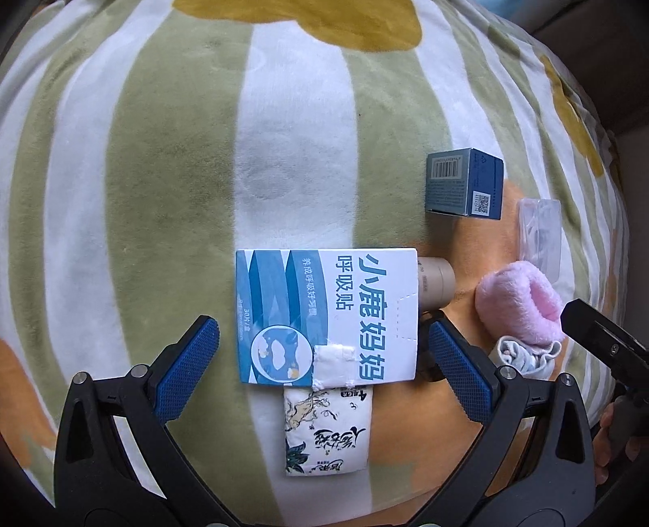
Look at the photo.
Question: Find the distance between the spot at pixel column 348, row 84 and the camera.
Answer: 13.3 cm

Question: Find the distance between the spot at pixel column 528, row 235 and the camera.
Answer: 16.7 cm

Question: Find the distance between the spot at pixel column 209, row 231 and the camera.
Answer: 11.7 cm

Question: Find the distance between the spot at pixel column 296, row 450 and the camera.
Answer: 9.9 cm

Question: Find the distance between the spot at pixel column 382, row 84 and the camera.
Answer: 14.1 cm

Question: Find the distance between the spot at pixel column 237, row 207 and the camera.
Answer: 12.1 cm

